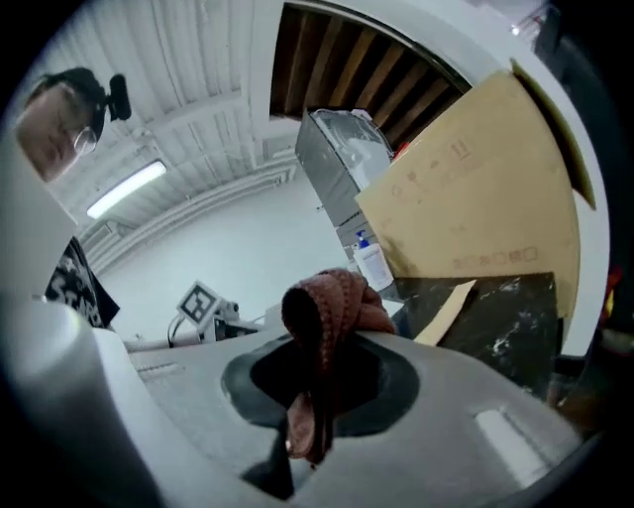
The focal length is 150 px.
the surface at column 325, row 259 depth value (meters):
2.78
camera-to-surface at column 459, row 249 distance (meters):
0.28
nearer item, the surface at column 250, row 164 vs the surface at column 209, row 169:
surface at column 209, row 169
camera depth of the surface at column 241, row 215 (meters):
2.46
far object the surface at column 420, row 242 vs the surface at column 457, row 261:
surface at column 420, row 242
